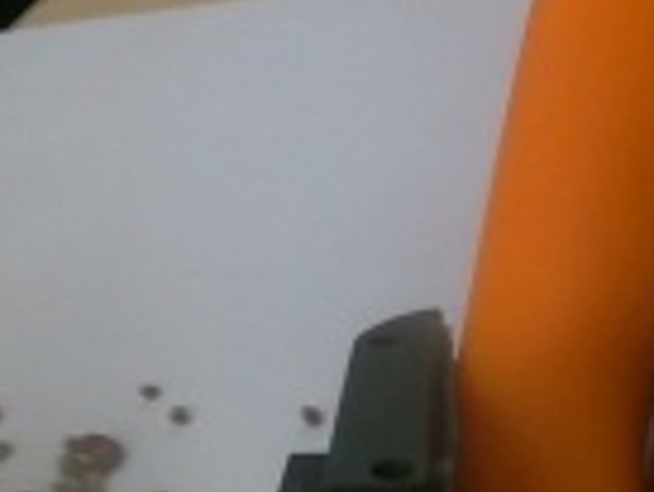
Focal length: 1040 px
[INFO] the spot at (441, 484)/the spot at (264, 54) closer to camera: spot at (441, 484)
[INFO] the spot at (159, 355)/the spot at (580, 346) closer to camera: spot at (580, 346)
[INFO] the spot at (274, 260)/the spot at (637, 303) closer to camera: spot at (637, 303)
